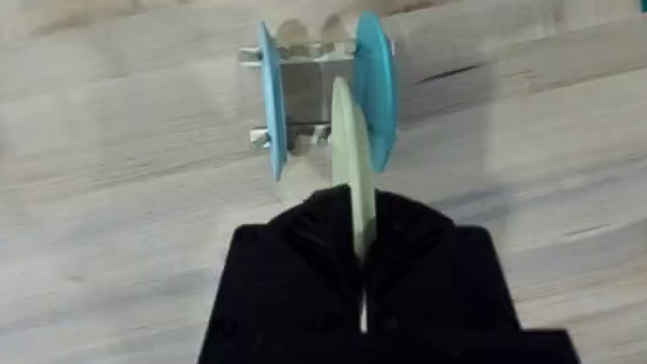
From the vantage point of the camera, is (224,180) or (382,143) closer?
(382,143)

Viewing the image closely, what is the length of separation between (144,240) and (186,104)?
13.3cm

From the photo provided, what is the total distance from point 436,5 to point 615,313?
347mm

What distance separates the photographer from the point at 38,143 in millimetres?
413

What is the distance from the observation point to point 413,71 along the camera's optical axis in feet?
1.262

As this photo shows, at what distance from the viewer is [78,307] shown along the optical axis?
450mm

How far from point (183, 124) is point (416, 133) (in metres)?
0.204

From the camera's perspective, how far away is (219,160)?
1.347 ft

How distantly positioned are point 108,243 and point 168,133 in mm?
120

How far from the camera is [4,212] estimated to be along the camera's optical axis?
16.90 inches

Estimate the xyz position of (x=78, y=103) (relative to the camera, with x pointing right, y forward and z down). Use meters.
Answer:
(-0.209, 0.403, -0.068)

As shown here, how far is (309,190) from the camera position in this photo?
414 millimetres

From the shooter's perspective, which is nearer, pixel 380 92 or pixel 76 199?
pixel 380 92

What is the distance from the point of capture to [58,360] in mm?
464

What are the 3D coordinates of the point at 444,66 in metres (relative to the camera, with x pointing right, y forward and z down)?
(0.105, 0.383, -0.100)

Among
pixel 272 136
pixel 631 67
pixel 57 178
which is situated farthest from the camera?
pixel 57 178

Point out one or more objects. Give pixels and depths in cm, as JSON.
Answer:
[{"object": "teal plate", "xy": [377, 83], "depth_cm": 30.4}, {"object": "blue plate", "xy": [272, 94], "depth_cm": 27.8}, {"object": "rack", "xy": [309, 98], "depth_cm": 39.3}]

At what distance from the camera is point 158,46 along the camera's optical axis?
1.276ft
